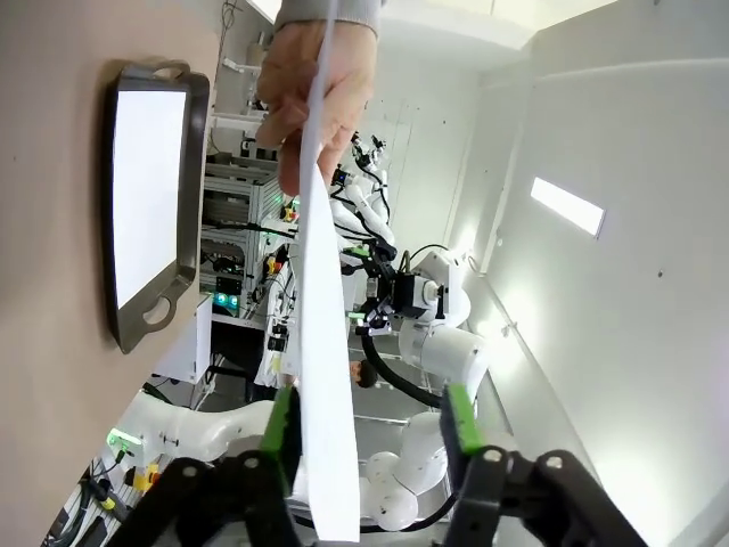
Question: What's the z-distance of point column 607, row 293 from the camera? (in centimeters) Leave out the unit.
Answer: 212.2

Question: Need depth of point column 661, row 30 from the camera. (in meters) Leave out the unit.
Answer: 1.582

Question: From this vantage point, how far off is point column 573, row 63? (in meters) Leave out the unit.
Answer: 2.665

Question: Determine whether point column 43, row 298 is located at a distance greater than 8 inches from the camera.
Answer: yes

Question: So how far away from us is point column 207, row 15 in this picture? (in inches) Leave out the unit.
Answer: 89.1

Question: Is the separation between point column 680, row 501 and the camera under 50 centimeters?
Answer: no

